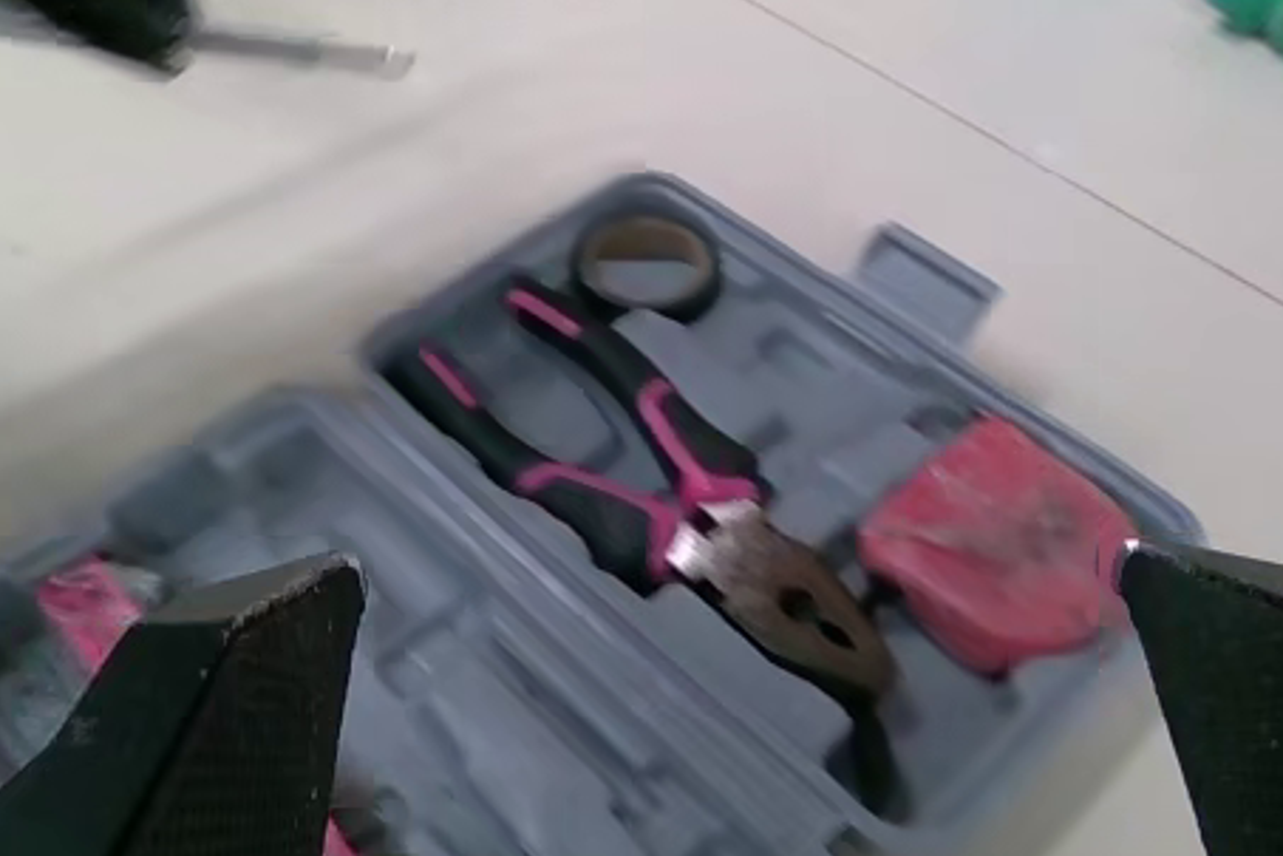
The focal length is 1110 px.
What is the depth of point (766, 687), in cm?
24.5
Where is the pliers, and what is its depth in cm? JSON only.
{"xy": [621, 522], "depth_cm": 27.3}
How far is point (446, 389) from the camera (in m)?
0.30
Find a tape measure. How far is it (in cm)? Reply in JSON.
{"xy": [987, 542], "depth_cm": 26.1}
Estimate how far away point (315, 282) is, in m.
0.35
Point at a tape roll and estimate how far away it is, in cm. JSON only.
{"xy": [649, 259], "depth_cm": 34.2}
